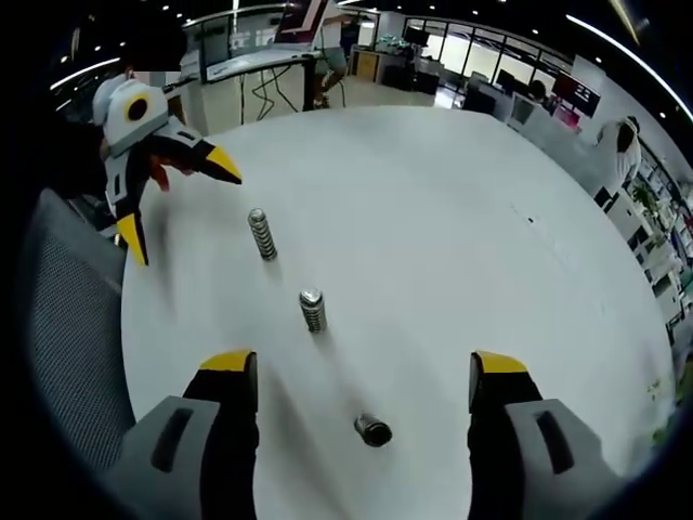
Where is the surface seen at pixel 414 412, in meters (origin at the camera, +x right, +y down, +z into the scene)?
(0.044, 0.118, 0.141)

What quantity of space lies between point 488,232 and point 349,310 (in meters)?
0.216

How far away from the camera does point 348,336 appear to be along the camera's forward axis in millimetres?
176

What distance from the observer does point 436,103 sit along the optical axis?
3192 millimetres

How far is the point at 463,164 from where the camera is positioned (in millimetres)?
383

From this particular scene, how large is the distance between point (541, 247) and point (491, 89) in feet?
15.910

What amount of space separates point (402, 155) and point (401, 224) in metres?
0.175

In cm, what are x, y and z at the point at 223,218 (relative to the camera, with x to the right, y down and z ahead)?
(-15.8, -4.5, 24.1)

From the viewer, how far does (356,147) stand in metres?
0.364

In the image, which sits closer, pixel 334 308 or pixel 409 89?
pixel 334 308

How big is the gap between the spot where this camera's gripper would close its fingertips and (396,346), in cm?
5.8

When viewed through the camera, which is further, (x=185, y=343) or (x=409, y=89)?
(x=409, y=89)

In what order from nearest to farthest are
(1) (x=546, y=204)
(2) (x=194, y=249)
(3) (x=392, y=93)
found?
(2) (x=194, y=249) < (1) (x=546, y=204) < (3) (x=392, y=93)

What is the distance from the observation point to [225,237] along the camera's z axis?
224 millimetres

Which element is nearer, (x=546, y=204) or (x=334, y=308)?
(x=334, y=308)

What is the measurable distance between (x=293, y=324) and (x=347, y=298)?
5.1cm

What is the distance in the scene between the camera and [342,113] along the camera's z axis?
47.5 centimetres

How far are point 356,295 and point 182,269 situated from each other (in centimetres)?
18.6

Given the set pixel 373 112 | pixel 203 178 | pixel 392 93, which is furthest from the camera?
pixel 392 93

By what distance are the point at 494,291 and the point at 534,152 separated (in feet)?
2.482

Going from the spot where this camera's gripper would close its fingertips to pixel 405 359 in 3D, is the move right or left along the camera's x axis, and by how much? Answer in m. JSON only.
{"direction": "right", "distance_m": 0.036}

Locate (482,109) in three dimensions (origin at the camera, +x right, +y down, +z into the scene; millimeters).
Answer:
(2460, -2836, 3290)

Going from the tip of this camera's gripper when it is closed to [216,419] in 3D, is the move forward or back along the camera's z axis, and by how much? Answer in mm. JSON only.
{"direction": "back", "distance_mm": 81}

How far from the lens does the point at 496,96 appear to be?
2968 mm

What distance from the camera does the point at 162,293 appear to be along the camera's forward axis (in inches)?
6.82

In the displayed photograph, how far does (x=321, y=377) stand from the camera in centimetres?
15.4

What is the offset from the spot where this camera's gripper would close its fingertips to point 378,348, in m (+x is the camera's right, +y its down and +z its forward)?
(0.014, 0.011, 0.047)
